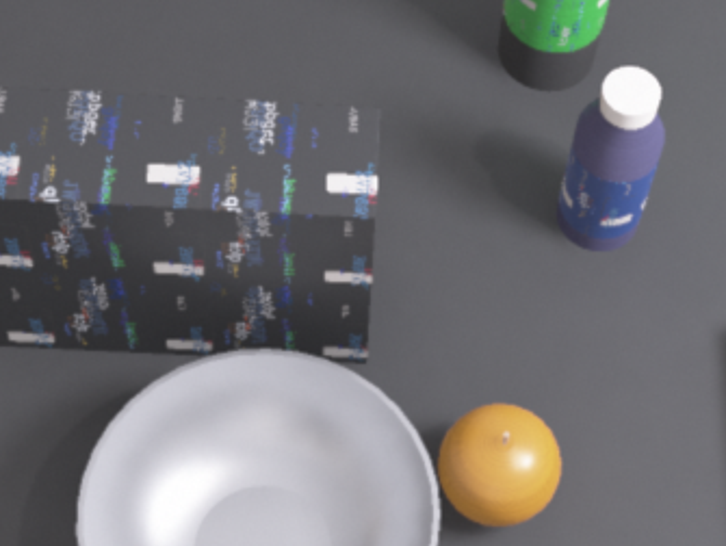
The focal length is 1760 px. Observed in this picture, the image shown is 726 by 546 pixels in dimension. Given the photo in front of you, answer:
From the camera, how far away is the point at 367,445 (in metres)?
0.922

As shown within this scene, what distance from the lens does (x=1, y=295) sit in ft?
3.025

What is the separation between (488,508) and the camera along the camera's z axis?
891 millimetres

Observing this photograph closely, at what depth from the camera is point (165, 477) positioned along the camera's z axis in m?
0.923

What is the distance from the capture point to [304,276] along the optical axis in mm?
889

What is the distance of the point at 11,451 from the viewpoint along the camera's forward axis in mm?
945

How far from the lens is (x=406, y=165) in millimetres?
1039

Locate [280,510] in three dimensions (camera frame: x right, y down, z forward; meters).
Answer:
(-0.043, 0.125, 0.928)

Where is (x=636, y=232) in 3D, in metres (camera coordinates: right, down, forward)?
(0.159, -0.023, 1.020)

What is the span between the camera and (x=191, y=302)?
36.19 inches
